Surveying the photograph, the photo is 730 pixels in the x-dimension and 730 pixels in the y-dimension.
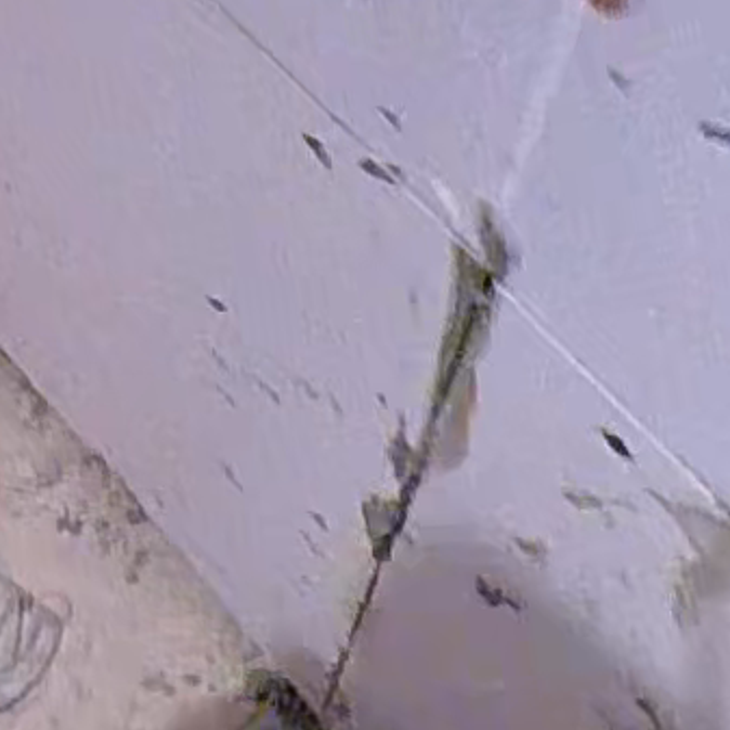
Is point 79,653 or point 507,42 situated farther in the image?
point 79,653

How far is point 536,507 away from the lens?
366 mm

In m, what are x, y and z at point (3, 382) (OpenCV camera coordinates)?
(-0.273, 0.012, 0.949)

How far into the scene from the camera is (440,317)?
344mm

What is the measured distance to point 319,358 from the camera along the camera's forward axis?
1.426ft

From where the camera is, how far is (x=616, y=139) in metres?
0.244

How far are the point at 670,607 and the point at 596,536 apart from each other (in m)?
0.026

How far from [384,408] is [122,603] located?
54.1cm

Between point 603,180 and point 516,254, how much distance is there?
4.0 cm

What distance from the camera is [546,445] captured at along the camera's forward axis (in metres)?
0.334

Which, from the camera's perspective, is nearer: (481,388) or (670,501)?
(670,501)

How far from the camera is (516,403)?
336mm

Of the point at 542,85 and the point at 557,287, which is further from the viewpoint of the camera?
the point at 557,287

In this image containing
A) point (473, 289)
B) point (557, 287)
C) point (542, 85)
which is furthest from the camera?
point (473, 289)

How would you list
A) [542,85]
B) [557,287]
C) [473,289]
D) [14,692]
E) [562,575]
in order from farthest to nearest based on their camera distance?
[14,692] > [562,575] > [473,289] > [557,287] > [542,85]

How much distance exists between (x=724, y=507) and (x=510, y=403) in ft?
0.230

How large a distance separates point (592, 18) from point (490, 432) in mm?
153

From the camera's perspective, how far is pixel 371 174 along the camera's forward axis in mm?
323

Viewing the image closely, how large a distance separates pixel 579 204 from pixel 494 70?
3.1 centimetres

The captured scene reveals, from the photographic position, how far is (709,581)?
31.0 centimetres

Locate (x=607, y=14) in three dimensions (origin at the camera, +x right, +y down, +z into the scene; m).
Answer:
(0.040, -0.058, 0.224)

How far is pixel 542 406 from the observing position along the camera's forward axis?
32.4 cm

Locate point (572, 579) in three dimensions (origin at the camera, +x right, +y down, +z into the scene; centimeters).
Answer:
(6.0, 6.3, 37.5)
